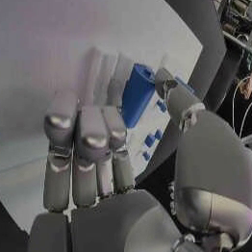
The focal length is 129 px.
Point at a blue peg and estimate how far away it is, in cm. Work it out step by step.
Location: (138, 93)
Endpoints: (124, 91), (149, 101)
Size in pixels = √((149 - 124)² + (101 - 91)²) = 27 px
Physical size ≈ 3.2 cm
Distance from the camera = focal length × physical size / size in pixels = 129 × 3.2 / 27 = 15.3 cm
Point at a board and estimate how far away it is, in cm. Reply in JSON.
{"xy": [53, 3], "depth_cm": 6.7}
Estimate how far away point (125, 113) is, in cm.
15.8
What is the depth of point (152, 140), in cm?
28.3
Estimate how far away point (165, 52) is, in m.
0.19
